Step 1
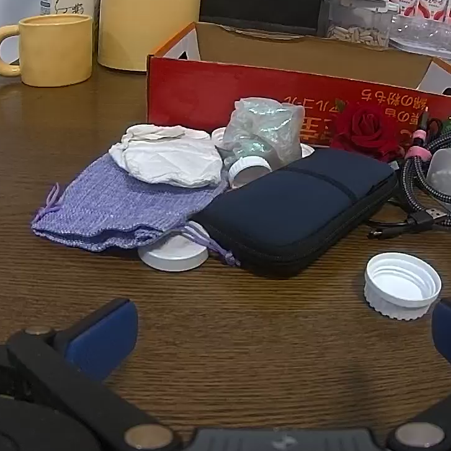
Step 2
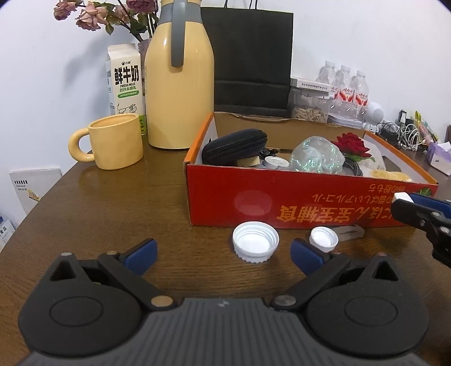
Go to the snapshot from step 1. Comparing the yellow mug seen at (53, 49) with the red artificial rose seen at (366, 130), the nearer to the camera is the red artificial rose.
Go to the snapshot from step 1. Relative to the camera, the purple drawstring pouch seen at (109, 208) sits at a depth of 260mm.
